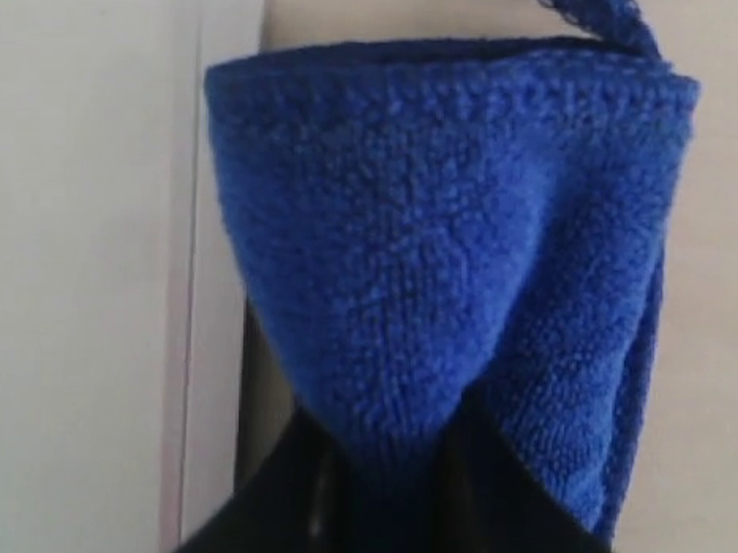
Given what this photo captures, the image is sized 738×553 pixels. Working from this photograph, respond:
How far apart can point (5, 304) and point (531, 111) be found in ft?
0.332

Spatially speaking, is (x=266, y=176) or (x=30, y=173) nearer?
(x=266, y=176)

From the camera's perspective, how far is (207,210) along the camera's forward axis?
0.449ft

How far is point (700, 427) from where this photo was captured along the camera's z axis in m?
0.151

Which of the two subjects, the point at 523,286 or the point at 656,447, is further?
the point at 656,447

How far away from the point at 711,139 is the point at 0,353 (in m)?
0.133

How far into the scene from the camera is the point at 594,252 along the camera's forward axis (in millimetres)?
110

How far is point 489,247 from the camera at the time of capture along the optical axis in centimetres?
9.8

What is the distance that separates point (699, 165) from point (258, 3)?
80 millimetres

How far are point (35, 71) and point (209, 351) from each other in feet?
0.186

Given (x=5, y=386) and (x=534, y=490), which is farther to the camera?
(x=5, y=386)

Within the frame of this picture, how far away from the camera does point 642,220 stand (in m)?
0.110

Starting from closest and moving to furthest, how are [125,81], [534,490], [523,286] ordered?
[534,490]
[523,286]
[125,81]

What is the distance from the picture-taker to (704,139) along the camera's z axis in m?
0.133

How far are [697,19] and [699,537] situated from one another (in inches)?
3.99

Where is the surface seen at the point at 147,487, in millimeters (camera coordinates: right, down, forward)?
(-43, 41, 156)

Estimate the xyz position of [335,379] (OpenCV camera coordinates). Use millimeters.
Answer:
(-4, 13, 99)

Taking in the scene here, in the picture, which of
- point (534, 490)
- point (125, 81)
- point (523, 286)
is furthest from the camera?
point (125, 81)

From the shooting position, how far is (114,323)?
0.473 ft

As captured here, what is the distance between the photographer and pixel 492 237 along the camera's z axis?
9.8cm

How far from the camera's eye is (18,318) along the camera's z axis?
144mm

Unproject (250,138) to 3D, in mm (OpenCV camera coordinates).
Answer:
(-14, -17, 93)

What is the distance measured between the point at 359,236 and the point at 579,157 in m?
0.032
